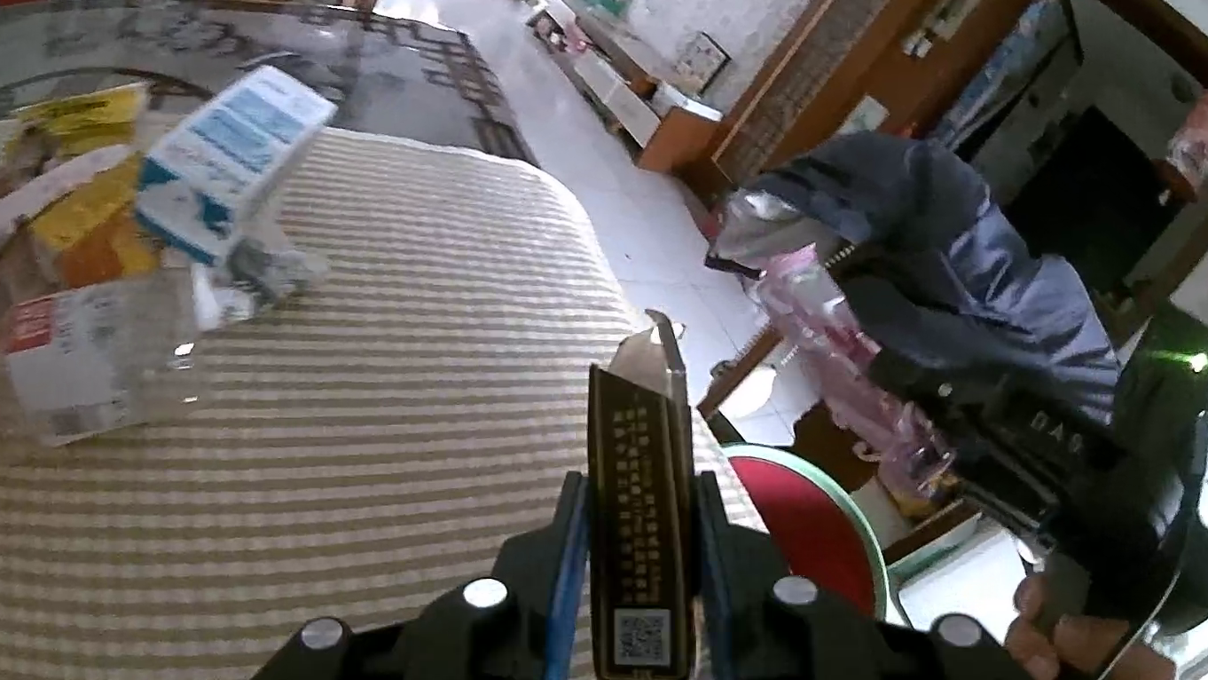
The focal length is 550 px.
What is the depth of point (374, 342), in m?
0.26
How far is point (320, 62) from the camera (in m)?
0.41
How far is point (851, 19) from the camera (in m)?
1.99
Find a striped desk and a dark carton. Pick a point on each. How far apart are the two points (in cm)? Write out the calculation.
Striped desk: at (293, 505), depth ≈ 18.3 cm
Dark carton: at (640, 514), depth ≈ 10.9 cm
Gap across the image ≈ 14.5 cm
Depth gap = 18.3 − 10.9 = 7.4 cm
Straight-line distance = √(gap across the image² + depth gap²) = √(14.5² + 7.4²) = 16.3 cm
